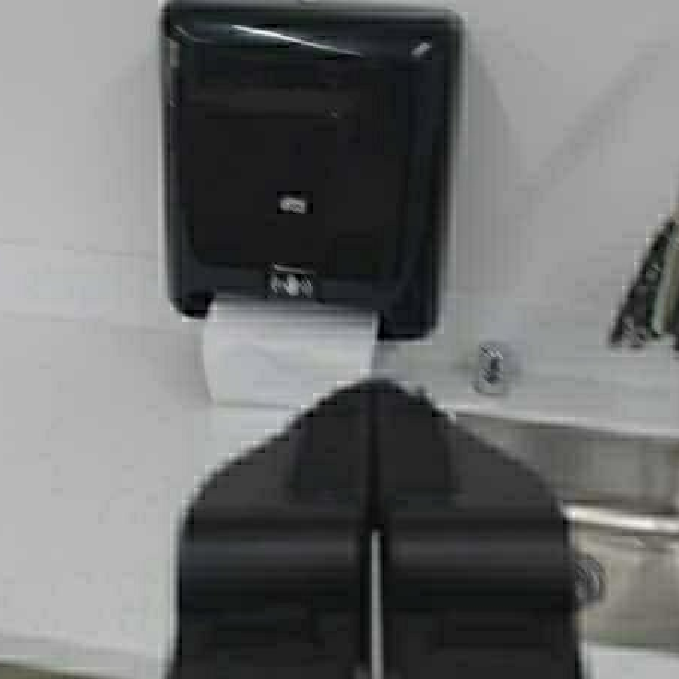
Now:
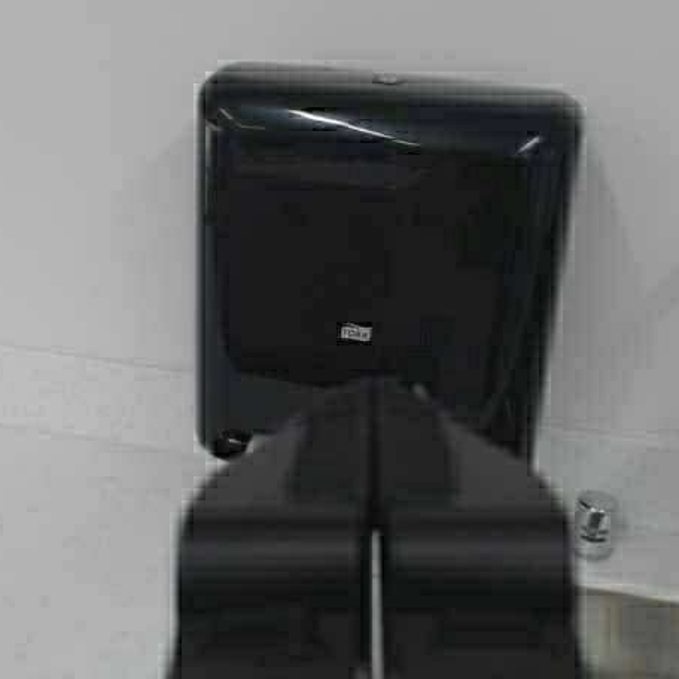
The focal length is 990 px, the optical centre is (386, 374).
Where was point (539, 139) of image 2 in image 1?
[431, 44]
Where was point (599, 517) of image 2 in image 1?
[497, 361]
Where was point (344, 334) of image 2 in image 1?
[283, 205]
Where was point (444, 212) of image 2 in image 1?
[357, 106]
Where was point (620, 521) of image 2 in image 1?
[514, 366]
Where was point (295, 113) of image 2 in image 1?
[238, 29]
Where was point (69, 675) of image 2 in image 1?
[77, 476]
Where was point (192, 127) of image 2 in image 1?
[153, 48]
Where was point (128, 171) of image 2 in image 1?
[100, 87]
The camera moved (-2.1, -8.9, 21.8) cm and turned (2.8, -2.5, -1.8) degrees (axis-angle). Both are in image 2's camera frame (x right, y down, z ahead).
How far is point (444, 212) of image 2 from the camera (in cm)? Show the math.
Match in image 1: (357, 106)
Lens distortion: small
With the camera's turn undone = (357, 106) rotated by (-2.8, 2.5, 1.8) degrees = (408, 157)
Disparity in y = 157 − 212 = -55 px
Pixels from centre = 157 − 374 = -217 px
Depth = (focal length × move down − pixels from centre × move ahead) / disparity = (990 × (-8.9) − (-217) × 21.8) / (-55) = (-8811 − (-4730.6)) / (-55) = -4080.4 / (-55) = 74.2 cm
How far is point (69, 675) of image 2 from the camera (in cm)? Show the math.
Match in image 1: (77, 476)
Lens distortion: small
With the camera's turn undone = (77, 476) rotated by (-2.8, 2.5, 1.8) degrees = (118, 515)
Disparity in y = 515 − 675 = -160 px
Pixels from centre = 515 − 374 = 141 px
Depth = (focal length × move down − pixels from centre × move ahead) / disparity = (990 × (-8.9) − 141 × 21.8) / (-160) = (-8811 − 3073.8) / (-160) = -11884.8 / (-160) = 74.3 cm
